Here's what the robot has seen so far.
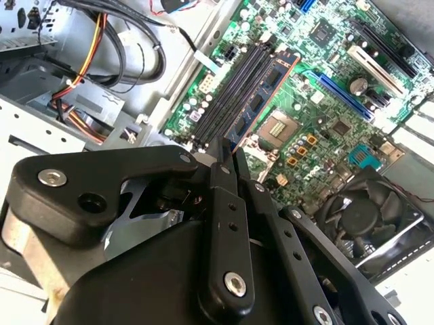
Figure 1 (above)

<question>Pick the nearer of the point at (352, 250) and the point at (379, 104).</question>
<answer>The point at (352, 250).</answer>
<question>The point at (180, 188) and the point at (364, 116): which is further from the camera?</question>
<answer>The point at (364, 116).</answer>
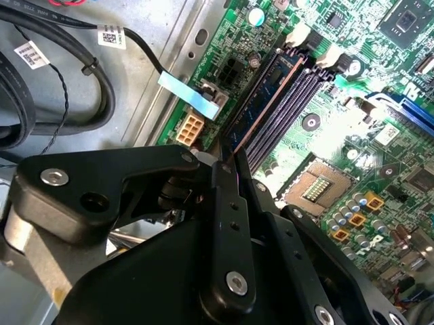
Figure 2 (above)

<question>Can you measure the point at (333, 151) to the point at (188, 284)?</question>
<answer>151 mm.</answer>
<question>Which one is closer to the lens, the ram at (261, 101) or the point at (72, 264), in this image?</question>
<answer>The point at (72, 264).</answer>
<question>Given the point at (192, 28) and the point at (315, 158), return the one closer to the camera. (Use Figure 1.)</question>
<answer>The point at (192, 28).</answer>
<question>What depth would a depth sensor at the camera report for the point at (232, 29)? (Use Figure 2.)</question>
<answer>143 mm.</answer>
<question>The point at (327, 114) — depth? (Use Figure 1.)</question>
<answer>327 mm.</answer>
